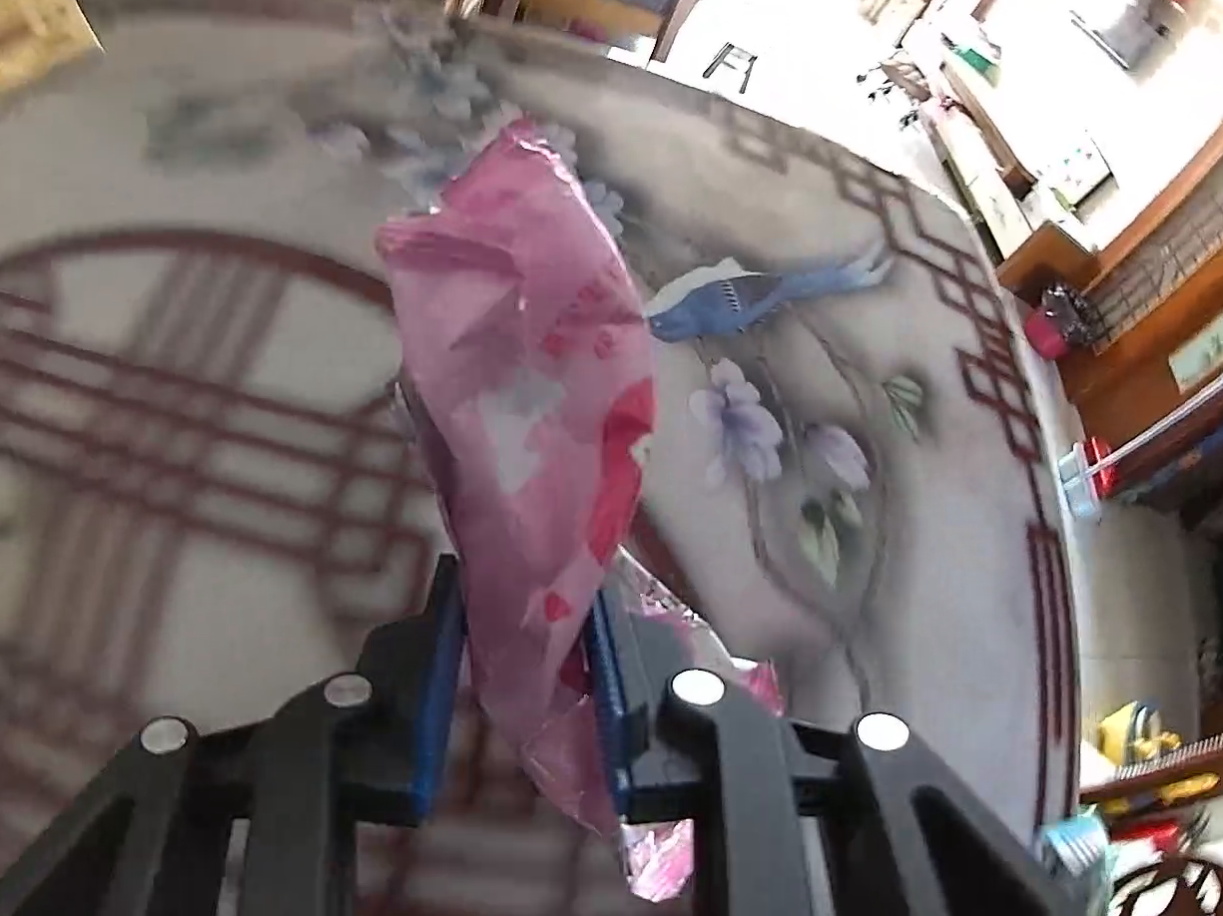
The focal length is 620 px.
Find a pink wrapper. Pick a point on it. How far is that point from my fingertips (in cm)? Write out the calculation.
Where the fingertips would meet: pixel (524, 578), depth ~ 13.1 cm
Pink wrapper: pixel (527, 347), depth ~ 8.3 cm
Ahead = object depth - fingertip depth = 8.3 - 13.1 = -4.8 cm
Right of the fingertips ~ 0.0 cm
Down from the fingertips ~ -4.4 cm
Straight-line distance = sqrt(ahead**2 + right**2 + down**2) = sqrt((-4.8)**2 + 0.0**2 + (-4.4)**2) = 6.5 cm
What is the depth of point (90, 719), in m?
0.130
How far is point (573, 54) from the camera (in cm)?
34.4
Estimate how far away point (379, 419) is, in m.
0.198
